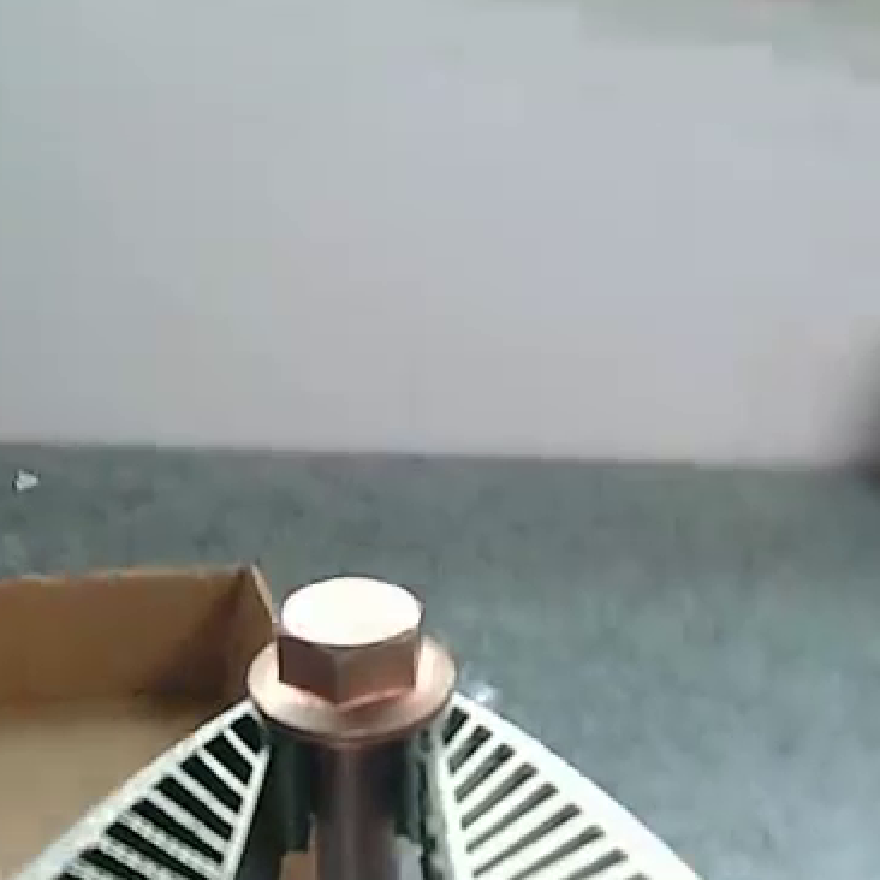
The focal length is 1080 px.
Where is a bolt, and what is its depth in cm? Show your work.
Location: (347, 667)
Edges: (277, 644), (421, 644)
Size in pixels = 421 - 277 = 144 px
Real size ≈ 1.5 cm
Distance = focal length × real size / size in pixels = 1080 × 1.5 / 144 = 11.2 cm
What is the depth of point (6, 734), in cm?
33.9
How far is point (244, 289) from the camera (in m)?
0.466
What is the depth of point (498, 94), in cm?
45.0
